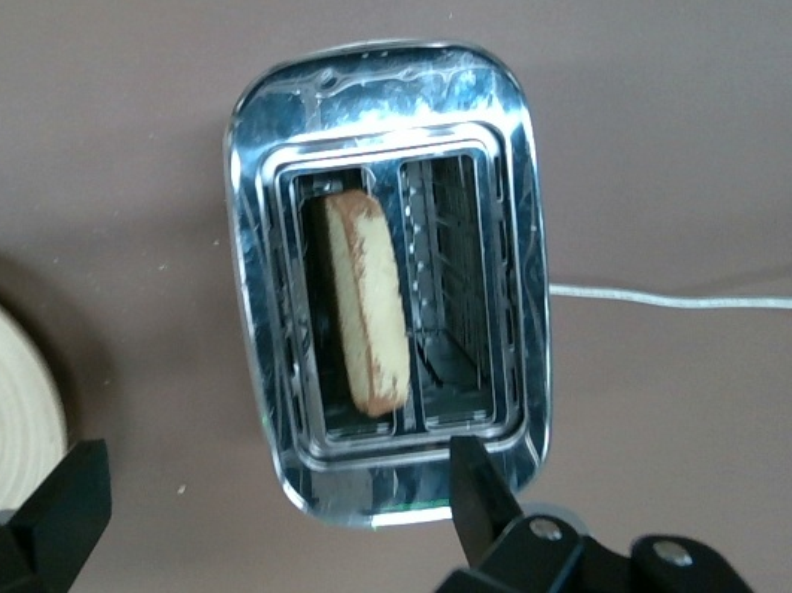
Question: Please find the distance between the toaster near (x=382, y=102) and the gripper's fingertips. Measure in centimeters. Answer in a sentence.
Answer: Measured from the fingertips, the toaster near (x=382, y=102) is 16.9 cm away.

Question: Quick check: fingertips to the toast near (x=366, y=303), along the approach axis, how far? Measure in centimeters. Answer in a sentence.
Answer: In the pointing direction, the distance still to close between the jaws and the toast near (x=366, y=303) is 9.2 cm.

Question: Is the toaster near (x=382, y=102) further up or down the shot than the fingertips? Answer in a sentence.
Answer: The toaster near (x=382, y=102) is further up in the shot.

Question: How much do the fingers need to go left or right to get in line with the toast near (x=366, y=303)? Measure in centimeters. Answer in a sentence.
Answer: To be in line with the toast near (x=366, y=303), the fingertips should slide 3.3 cm right.

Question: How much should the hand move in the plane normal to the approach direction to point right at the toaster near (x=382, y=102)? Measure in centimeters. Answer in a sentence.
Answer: The in-plane displacement from the gripper axis to the toaster near (x=382, y=102) amounts to 4.2 cm right and 11.0 cm up.

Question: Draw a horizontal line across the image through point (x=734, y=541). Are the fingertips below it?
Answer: No.

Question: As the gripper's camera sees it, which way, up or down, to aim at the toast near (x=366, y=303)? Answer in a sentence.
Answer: In the camera picture, the vertical way to aim at the toast near (x=366, y=303) is up.

